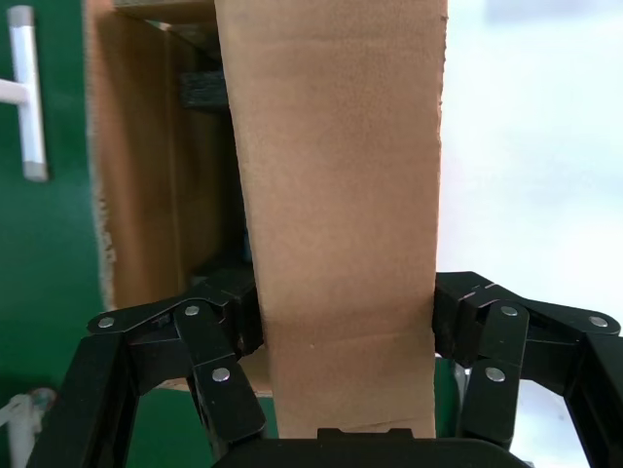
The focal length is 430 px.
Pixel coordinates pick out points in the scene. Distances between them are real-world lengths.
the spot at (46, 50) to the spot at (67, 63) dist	7.3 centimetres
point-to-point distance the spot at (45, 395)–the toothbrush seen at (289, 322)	no toothbrush in this image
